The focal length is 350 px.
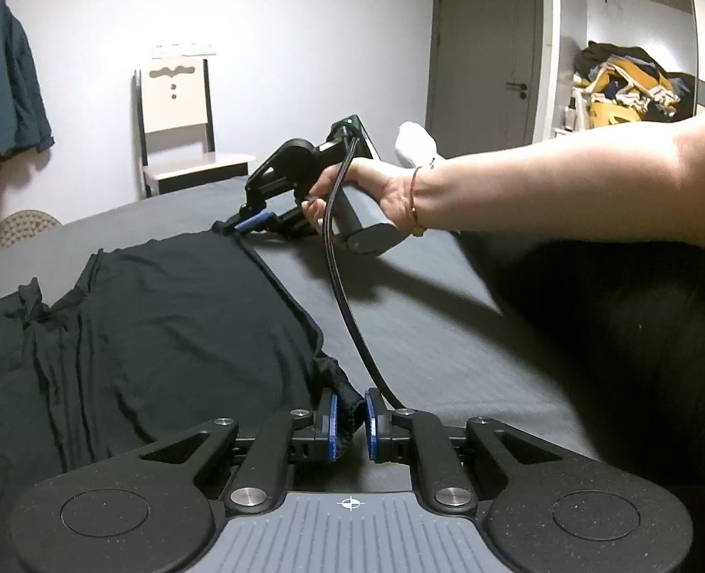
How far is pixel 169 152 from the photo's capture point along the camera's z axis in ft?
4.65

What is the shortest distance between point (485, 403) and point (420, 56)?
2733 millimetres

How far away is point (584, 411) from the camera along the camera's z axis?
0.19 meters

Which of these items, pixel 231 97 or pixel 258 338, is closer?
pixel 258 338

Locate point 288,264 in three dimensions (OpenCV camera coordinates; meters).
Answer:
(-0.066, -0.023, 0.357)

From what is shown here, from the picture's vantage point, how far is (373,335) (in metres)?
0.27

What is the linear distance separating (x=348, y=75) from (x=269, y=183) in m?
1.96

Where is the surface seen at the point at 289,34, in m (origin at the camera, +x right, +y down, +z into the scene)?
(-0.343, -1.417, 1.541)

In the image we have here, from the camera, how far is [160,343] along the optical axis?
9.37 inches

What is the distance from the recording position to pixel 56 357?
20.5 cm

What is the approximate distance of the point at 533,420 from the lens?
0.19 m

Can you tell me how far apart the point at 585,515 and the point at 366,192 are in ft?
0.98

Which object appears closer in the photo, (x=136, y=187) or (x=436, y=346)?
(x=436, y=346)

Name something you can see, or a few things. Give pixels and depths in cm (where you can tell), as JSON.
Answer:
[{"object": "black cable", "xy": [341, 293]}, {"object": "dark-clad leg", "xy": [608, 337]}, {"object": "black garment", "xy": [165, 316], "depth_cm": 26.8}, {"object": "grey bed", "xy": [445, 342], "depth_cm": 26.2}, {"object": "chair", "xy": [177, 129], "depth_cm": 139.4}]

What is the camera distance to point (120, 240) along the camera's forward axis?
1.343ft

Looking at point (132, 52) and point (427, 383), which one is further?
point (132, 52)

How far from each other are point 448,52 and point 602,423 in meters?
2.78

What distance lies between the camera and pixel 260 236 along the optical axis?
1.375 feet
